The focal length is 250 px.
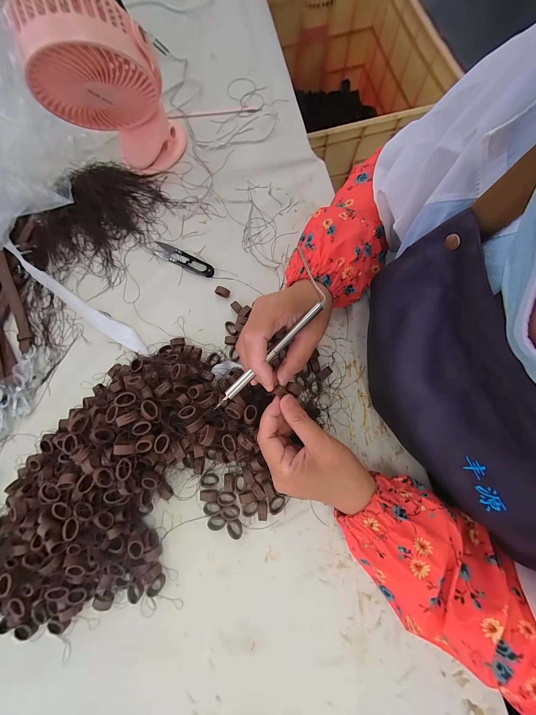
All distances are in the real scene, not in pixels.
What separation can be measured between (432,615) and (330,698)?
16.3cm

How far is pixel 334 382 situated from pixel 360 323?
8.9 cm

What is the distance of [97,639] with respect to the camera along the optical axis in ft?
0.887

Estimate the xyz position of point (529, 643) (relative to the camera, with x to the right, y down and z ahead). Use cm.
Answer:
(19.6, 21.4, 18.7)

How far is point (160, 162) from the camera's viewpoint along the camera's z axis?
0.395 metres

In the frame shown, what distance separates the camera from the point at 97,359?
0.343 m

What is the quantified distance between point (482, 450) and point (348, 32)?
1.707m

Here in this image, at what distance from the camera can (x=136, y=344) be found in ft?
1.114

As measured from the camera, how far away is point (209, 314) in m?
0.359

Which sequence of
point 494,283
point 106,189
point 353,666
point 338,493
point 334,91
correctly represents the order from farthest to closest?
point 334,91
point 106,189
point 353,666
point 338,493
point 494,283

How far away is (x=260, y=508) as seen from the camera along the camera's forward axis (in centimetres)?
28.7

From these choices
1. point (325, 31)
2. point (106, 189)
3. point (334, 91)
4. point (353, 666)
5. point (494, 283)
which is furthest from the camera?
point (334, 91)

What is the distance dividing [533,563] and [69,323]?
53.5 centimetres

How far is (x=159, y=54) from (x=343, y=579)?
2.793ft

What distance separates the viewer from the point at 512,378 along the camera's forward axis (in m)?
0.155

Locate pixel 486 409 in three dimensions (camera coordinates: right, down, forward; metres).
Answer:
(0.160, 0.038, 0.182)

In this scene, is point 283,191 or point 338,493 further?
point 283,191

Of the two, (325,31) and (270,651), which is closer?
(270,651)

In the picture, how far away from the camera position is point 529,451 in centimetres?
16.1

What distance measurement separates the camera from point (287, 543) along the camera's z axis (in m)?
0.287

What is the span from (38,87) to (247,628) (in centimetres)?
63.2

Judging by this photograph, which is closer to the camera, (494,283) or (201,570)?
(494,283)

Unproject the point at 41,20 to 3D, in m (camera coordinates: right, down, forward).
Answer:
(-0.207, -0.308, 0.228)
